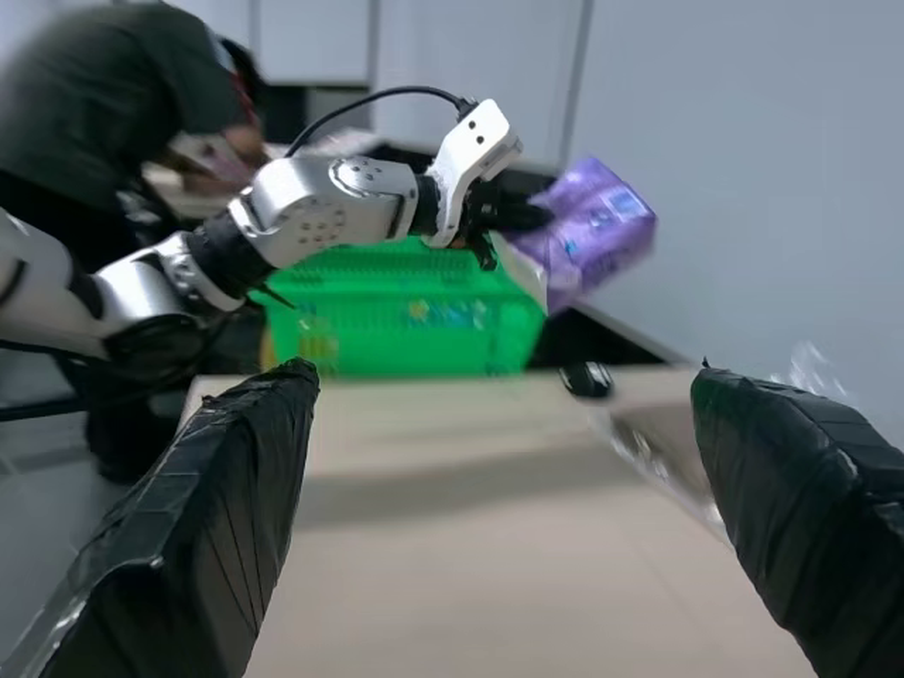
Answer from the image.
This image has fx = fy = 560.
To get the purple packet at (601, 229) out of the picture by the longest sideways route, do I slide it left or right? left
If an object at the centre and the purple packet at (601, 229) were listed from left to right, would the purple packet at (601, 229) be listed after or before the centre object? after
